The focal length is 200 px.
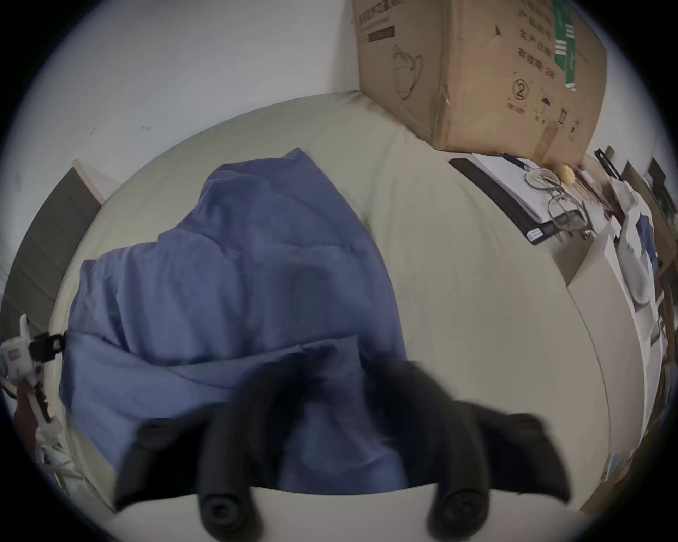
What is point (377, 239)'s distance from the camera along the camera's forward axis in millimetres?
163

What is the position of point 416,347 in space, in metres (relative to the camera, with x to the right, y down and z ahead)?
(0.050, 0.049, 0.117)

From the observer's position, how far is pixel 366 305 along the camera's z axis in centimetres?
12.9

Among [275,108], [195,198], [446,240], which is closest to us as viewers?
[446,240]

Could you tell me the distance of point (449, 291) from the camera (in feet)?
0.441

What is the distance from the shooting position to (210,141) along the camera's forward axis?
0.406 metres

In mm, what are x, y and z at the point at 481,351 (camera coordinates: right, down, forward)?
(98, 55, 109)

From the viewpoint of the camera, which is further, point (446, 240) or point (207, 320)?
point (446, 240)

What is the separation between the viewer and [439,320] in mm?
124

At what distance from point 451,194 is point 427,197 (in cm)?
3.3

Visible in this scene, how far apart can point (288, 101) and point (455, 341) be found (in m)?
0.855

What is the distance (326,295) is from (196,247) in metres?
0.133

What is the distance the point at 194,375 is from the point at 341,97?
2.491 ft

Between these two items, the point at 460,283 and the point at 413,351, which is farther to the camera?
the point at 460,283

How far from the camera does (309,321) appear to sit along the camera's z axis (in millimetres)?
127

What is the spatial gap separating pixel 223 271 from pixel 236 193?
0.306 ft

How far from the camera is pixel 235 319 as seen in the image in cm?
13.1

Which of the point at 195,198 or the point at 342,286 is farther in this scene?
the point at 195,198

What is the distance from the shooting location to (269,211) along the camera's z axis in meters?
0.174

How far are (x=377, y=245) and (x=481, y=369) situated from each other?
0.123 m

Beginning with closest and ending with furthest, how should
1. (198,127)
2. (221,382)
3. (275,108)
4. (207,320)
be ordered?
(221,382)
(207,320)
(275,108)
(198,127)

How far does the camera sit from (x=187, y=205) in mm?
232

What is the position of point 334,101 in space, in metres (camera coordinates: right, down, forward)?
(-0.013, -0.506, 0.458)
